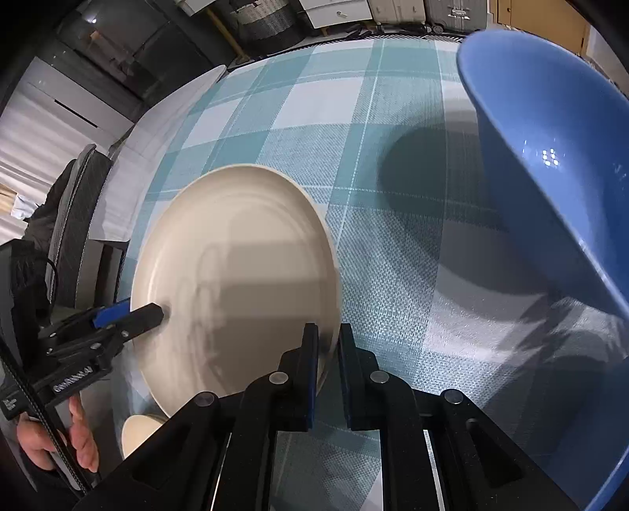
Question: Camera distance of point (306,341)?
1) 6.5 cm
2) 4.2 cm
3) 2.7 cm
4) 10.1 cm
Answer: 4

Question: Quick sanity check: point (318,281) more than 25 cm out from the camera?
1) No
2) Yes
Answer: 1

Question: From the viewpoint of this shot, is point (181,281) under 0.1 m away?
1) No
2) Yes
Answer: 1

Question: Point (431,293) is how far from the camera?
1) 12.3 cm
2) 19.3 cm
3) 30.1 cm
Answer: 1

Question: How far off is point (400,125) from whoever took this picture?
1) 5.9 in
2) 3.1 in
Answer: 1

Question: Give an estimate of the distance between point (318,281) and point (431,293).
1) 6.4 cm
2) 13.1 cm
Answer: 1

